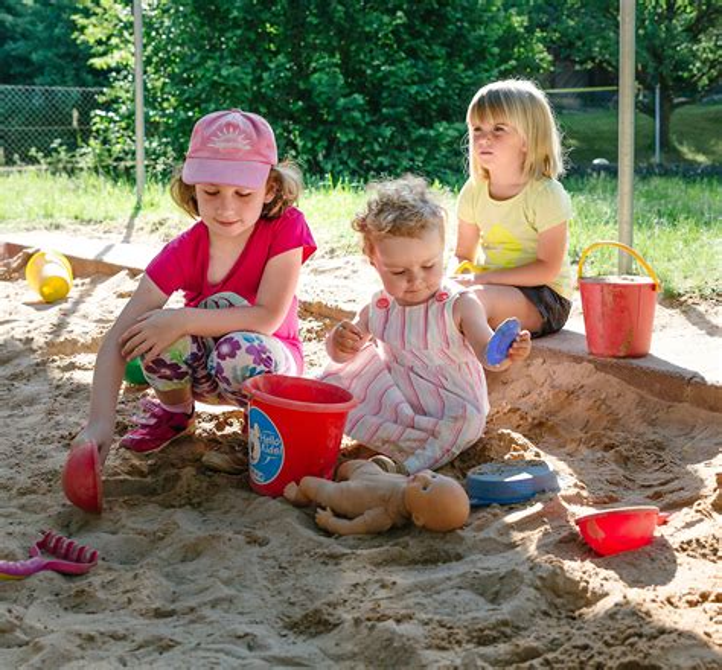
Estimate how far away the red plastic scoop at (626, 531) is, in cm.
217.6
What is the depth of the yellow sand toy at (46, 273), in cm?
485.2
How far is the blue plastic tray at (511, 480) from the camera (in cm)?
252.9
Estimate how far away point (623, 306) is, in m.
3.26
